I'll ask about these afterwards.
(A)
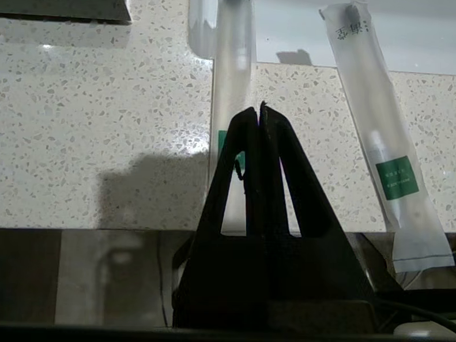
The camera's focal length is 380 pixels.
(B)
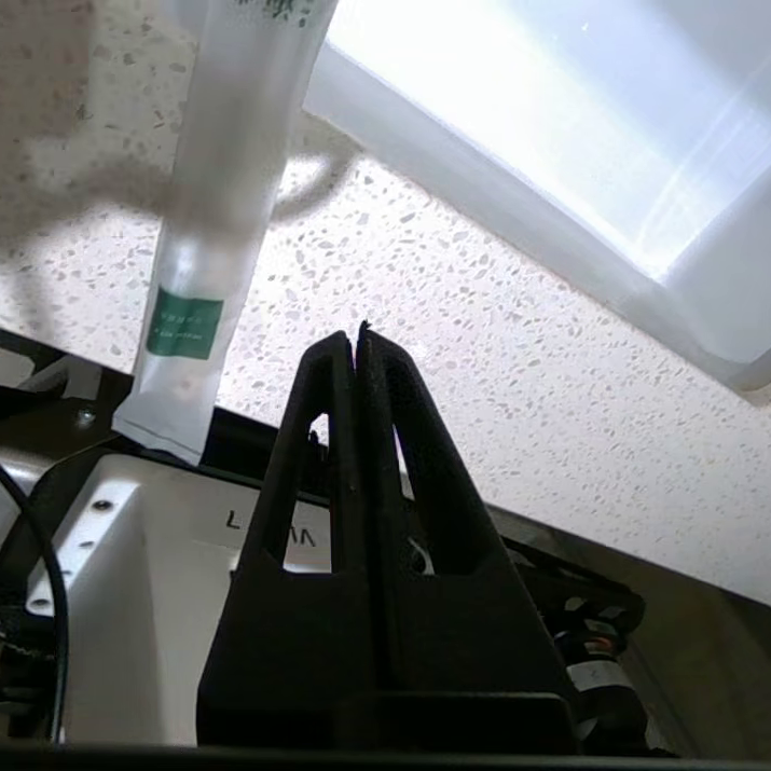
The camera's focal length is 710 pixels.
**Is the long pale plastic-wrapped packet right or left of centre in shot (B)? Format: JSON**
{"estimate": "left"}

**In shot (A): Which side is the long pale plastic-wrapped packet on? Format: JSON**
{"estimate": "right"}

